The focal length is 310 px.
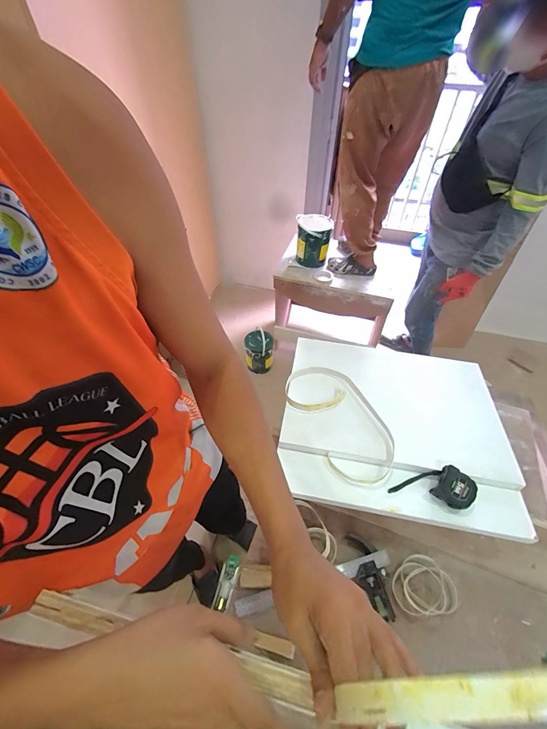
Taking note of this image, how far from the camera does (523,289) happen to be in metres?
1.980

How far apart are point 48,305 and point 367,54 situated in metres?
1.351

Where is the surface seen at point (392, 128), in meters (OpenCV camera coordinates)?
(0.430, -0.852, 1.132)

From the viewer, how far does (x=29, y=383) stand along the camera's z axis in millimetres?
208

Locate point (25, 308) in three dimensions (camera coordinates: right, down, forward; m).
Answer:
(-0.150, -0.034, 0.190)

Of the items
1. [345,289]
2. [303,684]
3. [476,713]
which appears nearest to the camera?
[476,713]

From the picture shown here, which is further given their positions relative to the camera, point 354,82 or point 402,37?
point 354,82

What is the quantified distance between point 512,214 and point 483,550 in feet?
3.629

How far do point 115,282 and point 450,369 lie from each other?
0.866m

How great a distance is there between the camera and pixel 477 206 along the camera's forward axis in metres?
1.181

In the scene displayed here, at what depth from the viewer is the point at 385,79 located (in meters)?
1.012

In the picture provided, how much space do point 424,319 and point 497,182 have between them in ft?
1.934

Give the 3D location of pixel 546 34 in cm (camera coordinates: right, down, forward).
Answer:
(81.4, -98.5, 93.5)

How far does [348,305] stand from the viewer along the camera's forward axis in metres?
1.634

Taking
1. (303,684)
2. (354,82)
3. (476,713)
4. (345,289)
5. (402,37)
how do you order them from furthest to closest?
(345,289) > (354,82) > (402,37) > (303,684) > (476,713)

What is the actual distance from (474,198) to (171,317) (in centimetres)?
135.0

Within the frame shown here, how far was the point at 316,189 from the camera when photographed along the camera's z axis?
219.8 centimetres

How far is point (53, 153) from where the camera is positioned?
0.180 metres

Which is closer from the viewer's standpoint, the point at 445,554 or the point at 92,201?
the point at 92,201

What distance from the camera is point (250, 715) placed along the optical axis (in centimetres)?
23.9

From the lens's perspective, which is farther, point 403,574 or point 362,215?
point 362,215

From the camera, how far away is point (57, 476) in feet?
0.892

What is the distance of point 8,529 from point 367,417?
0.634 m
